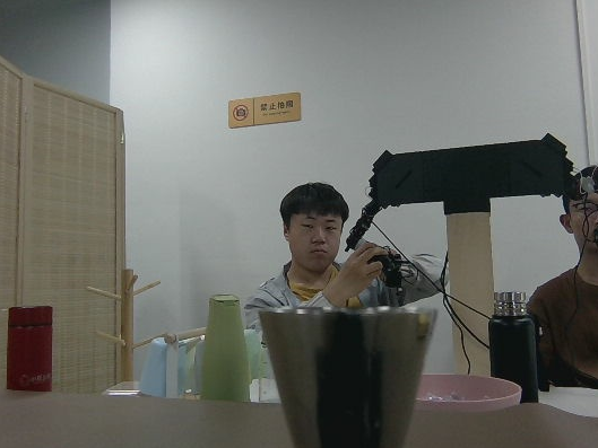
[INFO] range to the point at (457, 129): 2.5 m
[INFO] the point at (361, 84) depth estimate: 2.6 m
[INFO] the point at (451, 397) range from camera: 0.8 m
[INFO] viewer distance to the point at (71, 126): 1.9 m
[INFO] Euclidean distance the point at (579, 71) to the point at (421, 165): 1.6 m
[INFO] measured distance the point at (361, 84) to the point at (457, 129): 0.5 m
